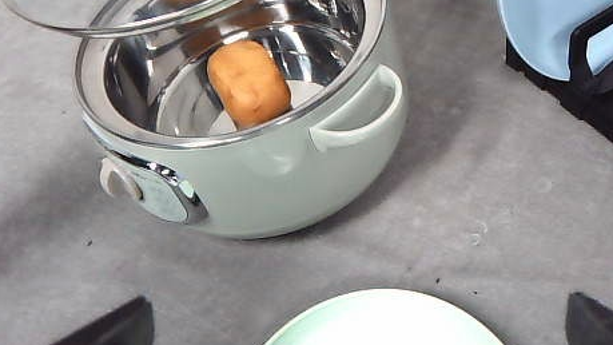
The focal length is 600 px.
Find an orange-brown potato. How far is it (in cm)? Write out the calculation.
Pixel: (246, 78)
Opposite edges: (221, 97), (277, 66)
Span in pixels = sqrt((277 - 221)^2 + (97 - 66)^2) = 64 px
Real span ≈ 5.1 cm
Distance from the camera = focal length * real span / span in pixels = 600 * 5.1 / 64 = 47.8 cm
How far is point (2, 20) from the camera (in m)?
0.754
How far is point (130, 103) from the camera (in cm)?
47.6
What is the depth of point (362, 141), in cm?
40.0
